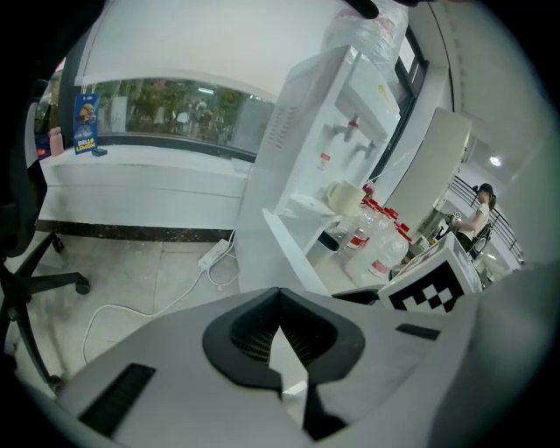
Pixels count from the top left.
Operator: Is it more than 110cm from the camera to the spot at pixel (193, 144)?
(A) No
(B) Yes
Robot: (A)
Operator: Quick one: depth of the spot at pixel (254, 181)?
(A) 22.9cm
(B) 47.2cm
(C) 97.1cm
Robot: (B)
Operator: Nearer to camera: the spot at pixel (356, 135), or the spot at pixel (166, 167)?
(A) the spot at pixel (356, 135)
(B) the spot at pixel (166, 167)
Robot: (A)
